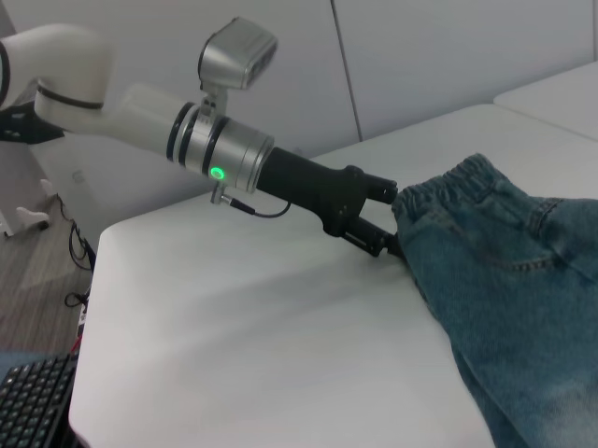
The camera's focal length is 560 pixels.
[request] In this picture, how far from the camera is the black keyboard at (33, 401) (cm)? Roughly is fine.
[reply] 76 centimeters
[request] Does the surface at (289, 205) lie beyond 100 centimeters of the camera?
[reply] no
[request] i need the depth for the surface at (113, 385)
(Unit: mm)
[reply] 455 millimeters
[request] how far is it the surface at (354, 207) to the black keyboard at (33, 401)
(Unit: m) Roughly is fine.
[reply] 0.55 meters
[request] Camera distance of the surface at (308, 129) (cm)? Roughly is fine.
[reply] 78 centimeters
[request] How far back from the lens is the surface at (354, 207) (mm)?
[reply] 479 millimeters
